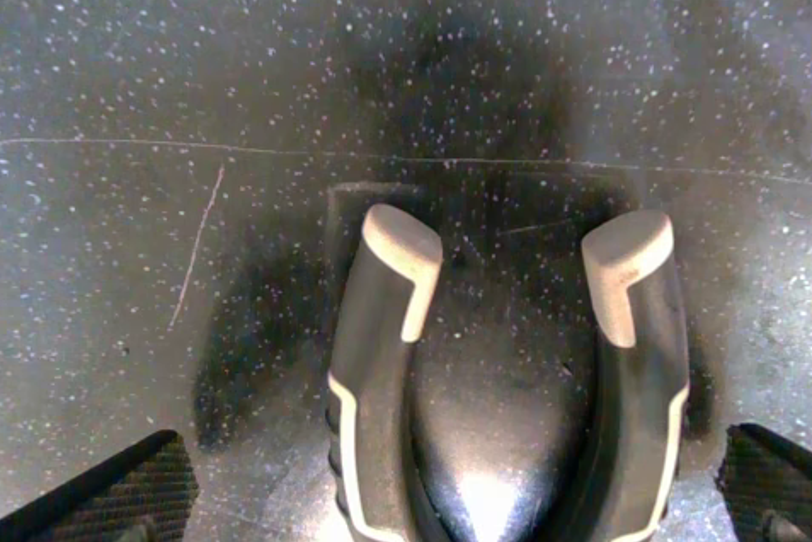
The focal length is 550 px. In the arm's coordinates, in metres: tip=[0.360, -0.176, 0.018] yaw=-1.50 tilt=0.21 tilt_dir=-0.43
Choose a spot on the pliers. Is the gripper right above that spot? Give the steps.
Pliers: at (380, 345)
Where the gripper would land: (444, 444)
Error right in the image ~ -0.009 m
Error up in the image ~ 0.028 m
Image right, in the arm's axes = (cos(yaw), sin(yaw)) = (cos(-1.50), sin(-1.50)) = (0.071, -0.997)
Image up, in the arm's axes = (-sin(yaw), cos(yaw)) = (0.997, 0.071)
Move = error right * image right + error up * image up = -0.009 * (0.071, -0.997) + 0.028 * (0.997, 0.071) = (0.027, 0.011) m
Goal = tip + move = (0.360, -0.176) + (0.027, 0.011) = (0.387, -0.165) m
Distance to move = sqrt(0.027**2 + 0.011**2) = 0.029 m
Lined up (within 0.02 m)? 0.029 >= 0.02, so no
